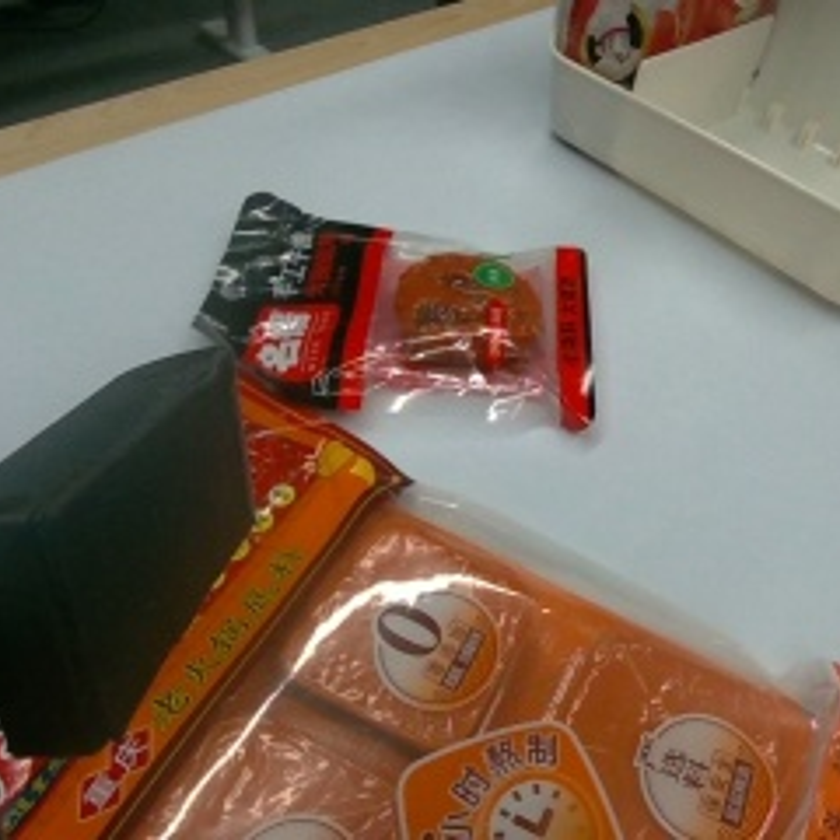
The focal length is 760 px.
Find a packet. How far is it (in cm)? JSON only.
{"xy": [351, 306], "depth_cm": 30.7}
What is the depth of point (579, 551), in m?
0.26
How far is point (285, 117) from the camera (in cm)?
41.5
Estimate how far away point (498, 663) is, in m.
0.21
